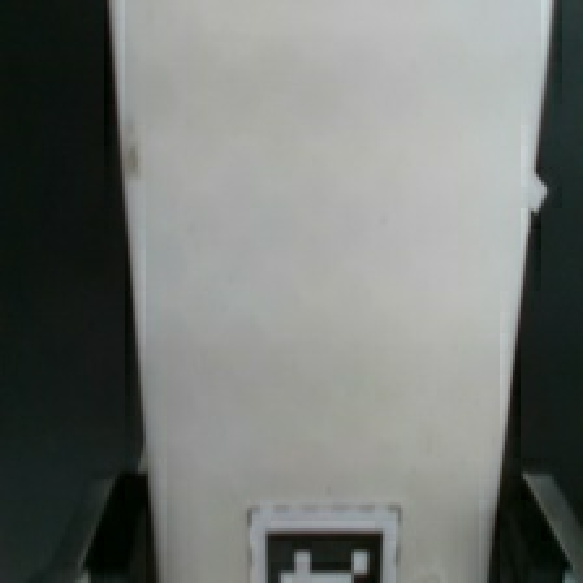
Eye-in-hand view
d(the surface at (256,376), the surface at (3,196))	7.5 inches
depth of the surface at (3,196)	7.9 inches
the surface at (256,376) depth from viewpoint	2.8 inches
